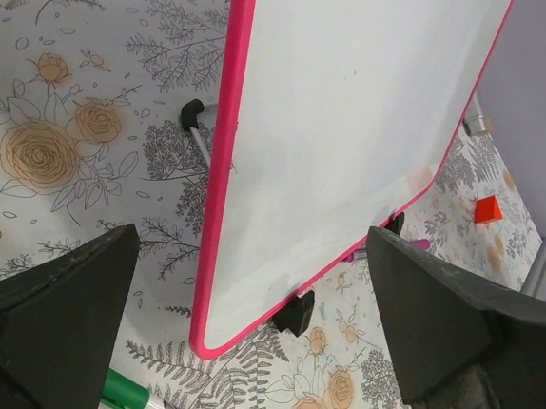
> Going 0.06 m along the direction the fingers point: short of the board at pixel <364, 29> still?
Yes
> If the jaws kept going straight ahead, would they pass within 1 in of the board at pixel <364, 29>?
No
